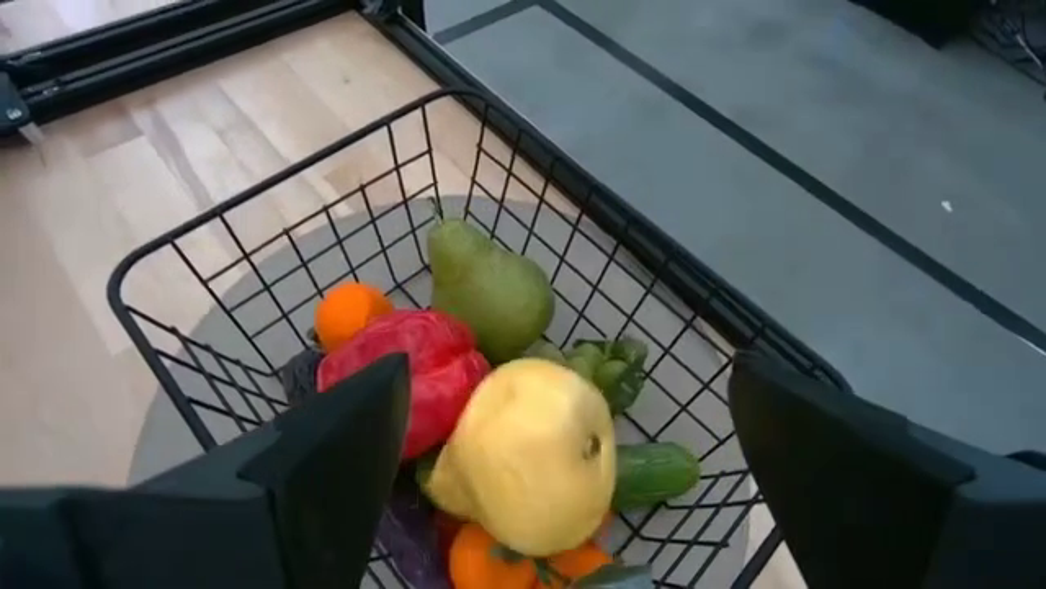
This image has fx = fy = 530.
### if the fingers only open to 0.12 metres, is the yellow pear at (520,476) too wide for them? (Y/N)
N

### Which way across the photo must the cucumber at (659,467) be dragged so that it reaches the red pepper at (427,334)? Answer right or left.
left

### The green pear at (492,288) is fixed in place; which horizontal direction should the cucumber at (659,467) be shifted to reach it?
left

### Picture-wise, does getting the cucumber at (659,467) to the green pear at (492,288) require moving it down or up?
up

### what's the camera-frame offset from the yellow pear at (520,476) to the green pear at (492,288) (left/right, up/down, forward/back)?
left by 0.016 metres, up by 0.078 metres and forward by 0.083 metres

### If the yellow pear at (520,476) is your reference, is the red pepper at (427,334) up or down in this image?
up

